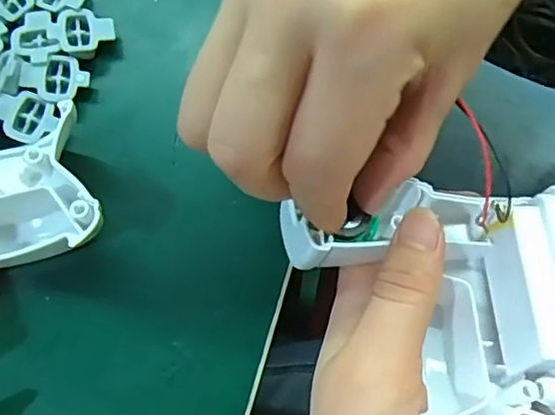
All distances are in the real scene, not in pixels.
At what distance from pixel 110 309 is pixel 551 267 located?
0.163 meters

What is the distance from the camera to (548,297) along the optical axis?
7.53 inches

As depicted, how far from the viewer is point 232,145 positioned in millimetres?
162

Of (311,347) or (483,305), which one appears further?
(311,347)

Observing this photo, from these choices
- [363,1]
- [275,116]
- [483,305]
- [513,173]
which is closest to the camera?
[363,1]

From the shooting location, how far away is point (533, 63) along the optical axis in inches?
43.47

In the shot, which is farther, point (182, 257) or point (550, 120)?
point (550, 120)

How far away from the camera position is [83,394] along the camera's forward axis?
0.740 ft

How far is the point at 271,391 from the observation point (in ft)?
1.355

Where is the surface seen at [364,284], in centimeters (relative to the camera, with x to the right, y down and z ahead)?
(3.3, 2.9, 21.9)

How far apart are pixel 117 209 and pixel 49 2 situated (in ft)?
0.326

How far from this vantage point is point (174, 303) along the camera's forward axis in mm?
236

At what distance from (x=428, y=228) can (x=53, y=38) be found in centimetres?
17.6

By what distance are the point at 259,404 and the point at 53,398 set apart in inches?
7.95

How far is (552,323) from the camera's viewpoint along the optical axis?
0.187m

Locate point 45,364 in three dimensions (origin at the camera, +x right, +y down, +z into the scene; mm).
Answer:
(-90, 61, 228)

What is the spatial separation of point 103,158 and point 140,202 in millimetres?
25

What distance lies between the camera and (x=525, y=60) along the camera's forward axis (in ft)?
3.633

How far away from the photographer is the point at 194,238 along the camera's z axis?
0.246 meters

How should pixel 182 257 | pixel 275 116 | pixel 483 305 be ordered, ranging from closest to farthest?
pixel 275 116 → pixel 483 305 → pixel 182 257

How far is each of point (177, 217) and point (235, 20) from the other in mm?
108

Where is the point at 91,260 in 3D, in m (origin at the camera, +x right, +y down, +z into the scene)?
(-0.076, 0.022, 0.239)
